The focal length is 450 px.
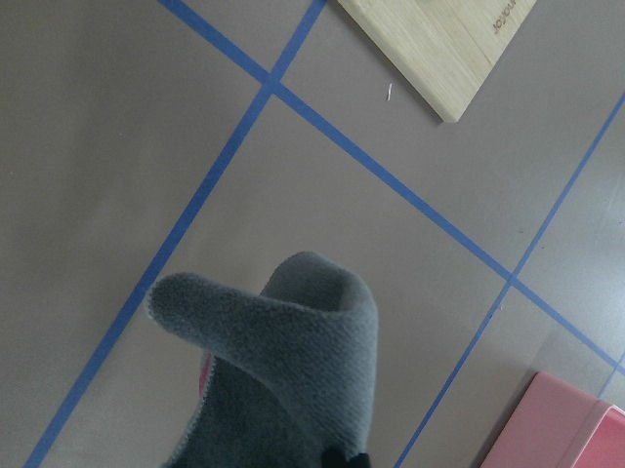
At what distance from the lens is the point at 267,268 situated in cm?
38.6

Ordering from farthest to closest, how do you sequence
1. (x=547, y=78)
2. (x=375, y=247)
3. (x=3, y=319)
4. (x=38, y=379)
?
(x=547, y=78), (x=375, y=247), (x=38, y=379), (x=3, y=319)

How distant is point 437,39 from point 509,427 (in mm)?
535

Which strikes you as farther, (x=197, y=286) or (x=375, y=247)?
(x=375, y=247)

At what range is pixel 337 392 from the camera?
0.141 m

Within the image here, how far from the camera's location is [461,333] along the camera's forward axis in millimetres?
543

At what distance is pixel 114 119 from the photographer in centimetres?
29.7

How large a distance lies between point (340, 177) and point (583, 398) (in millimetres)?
463

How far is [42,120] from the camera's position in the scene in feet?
0.911

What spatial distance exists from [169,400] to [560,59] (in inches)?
20.33

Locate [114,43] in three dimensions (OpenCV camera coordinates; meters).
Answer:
(-0.124, -0.122, 0.284)

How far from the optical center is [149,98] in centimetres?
30.4

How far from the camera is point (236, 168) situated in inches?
13.67

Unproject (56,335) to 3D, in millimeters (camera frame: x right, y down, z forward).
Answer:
(-180, 70, 318)

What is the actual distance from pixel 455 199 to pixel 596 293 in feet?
1.191

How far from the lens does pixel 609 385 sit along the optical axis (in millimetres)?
796

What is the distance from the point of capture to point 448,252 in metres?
0.491

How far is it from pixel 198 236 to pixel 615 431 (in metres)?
0.776

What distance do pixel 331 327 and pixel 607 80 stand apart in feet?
1.855

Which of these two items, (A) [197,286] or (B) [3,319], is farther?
(B) [3,319]

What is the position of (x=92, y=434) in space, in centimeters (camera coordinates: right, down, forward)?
(-17.2, 15.4, 35.2)

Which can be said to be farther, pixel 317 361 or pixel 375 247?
pixel 375 247

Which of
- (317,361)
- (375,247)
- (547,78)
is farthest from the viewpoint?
(547,78)
